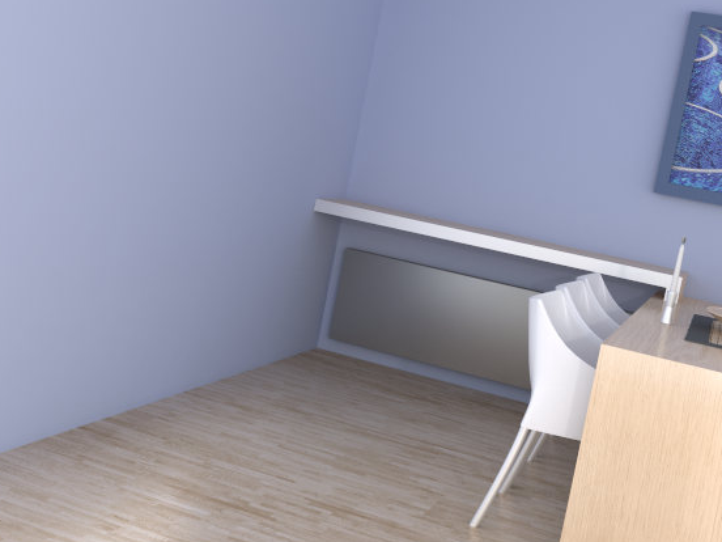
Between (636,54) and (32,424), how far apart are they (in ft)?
11.7

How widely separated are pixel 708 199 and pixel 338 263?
1.96 m

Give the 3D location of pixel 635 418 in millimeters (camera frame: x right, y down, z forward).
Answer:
(840, 450, 3644)

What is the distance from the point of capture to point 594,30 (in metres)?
5.90

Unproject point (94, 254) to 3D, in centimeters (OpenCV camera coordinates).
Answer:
(-92, -6, 398)

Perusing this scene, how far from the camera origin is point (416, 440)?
4.92 metres

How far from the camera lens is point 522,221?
6.07 metres

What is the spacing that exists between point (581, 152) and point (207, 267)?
2157 millimetres

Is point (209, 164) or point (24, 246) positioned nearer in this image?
point (24, 246)

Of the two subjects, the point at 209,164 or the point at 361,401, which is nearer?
the point at 209,164

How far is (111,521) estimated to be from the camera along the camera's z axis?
10.9 feet

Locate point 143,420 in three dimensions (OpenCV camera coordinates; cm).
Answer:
(-82, 57, 439)

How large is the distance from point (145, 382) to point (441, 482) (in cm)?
121

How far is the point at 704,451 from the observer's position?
3.58 meters

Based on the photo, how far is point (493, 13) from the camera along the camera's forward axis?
6055 mm

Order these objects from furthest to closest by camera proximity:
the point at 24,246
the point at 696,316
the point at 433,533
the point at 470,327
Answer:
1. the point at 470,327
2. the point at 696,316
3. the point at 433,533
4. the point at 24,246

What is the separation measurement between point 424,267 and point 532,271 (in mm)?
564

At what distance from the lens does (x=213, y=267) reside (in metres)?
4.94

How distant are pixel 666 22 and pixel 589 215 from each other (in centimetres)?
103

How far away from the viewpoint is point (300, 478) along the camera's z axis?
4087 mm

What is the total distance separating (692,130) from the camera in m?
5.71

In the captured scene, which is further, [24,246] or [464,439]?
[464,439]

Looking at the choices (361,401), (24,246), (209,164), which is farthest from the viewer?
(361,401)
